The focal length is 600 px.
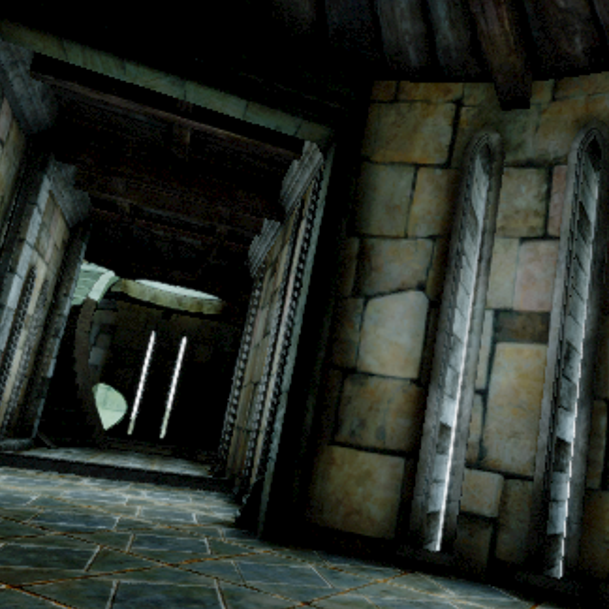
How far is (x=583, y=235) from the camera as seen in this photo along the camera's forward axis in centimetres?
469

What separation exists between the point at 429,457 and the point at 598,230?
2.20 m

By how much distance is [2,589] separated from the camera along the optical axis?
2.85m

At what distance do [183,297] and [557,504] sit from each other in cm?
1482

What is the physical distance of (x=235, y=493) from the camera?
6.80 metres

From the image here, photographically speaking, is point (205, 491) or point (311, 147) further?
point (205, 491)

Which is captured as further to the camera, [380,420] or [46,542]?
[380,420]

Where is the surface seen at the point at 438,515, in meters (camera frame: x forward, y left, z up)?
(4.87, -1.16, -1.79)

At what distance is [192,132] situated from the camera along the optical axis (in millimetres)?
8130

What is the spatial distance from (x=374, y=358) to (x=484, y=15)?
2673 millimetres

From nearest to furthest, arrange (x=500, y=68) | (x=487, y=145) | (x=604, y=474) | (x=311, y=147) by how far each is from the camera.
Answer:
1. (x=604, y=474)
2. (x=500, y=68)
3. (x=487, y=145)
4. (x=311, y=147)

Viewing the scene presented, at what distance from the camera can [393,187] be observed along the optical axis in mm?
5309

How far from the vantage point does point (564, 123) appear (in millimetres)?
4801

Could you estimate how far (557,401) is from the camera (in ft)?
13.8

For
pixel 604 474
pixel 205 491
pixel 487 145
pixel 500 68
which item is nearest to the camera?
pixel 604 474

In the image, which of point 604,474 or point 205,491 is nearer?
point 604,474

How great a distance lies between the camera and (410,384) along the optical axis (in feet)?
15.7

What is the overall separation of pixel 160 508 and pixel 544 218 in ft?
14.3

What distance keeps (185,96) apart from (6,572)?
13.3 ft

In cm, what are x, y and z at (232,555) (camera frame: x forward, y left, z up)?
(412, 45, -170)

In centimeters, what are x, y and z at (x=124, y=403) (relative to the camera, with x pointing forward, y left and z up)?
(1979, 531, -310)

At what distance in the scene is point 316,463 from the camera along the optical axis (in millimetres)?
4875

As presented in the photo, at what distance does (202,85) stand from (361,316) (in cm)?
238
